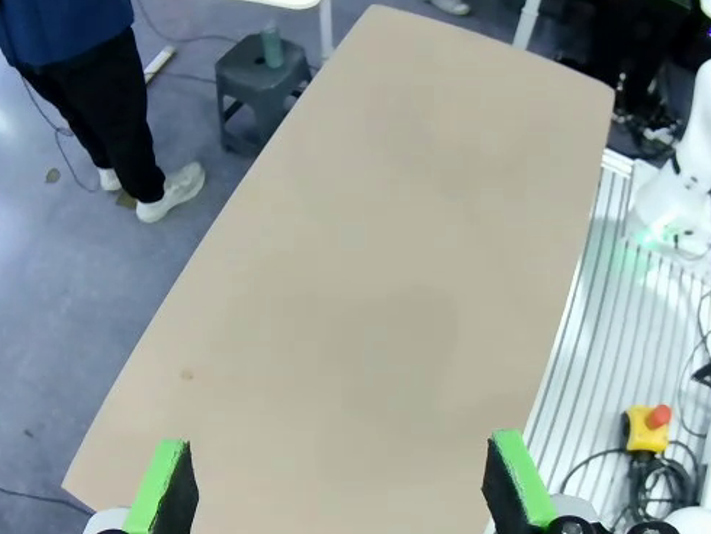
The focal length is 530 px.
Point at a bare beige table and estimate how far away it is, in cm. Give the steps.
Location: (385, 266)
Edges: (206, 234), (535, 398)
Apparent size = √((535 - 206)² + (398 - 234)²) = 368 px
Actual size ≈ 59.7 cm
Distance = focal length · actual size / apparent size = 530 · 59.7 / 368 = 86.0 cm
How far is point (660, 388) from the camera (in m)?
0.891
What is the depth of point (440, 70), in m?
1.020
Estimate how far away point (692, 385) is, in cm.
88.9
